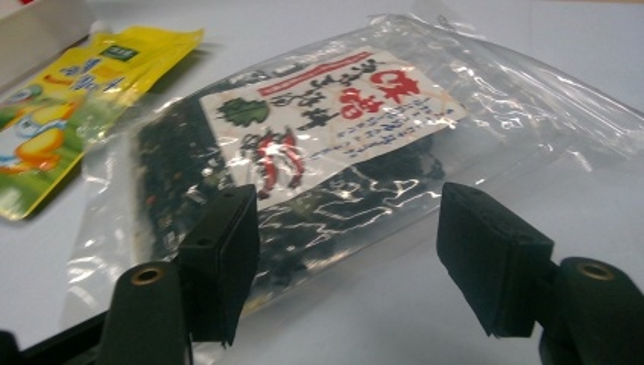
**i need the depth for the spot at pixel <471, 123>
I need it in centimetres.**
15.9

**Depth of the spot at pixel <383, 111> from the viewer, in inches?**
6.8

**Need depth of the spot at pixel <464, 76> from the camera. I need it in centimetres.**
18.2

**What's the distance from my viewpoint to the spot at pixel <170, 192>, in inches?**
6.4

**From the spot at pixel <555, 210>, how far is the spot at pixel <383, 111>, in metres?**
0.093

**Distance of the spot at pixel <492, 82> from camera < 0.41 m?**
yes

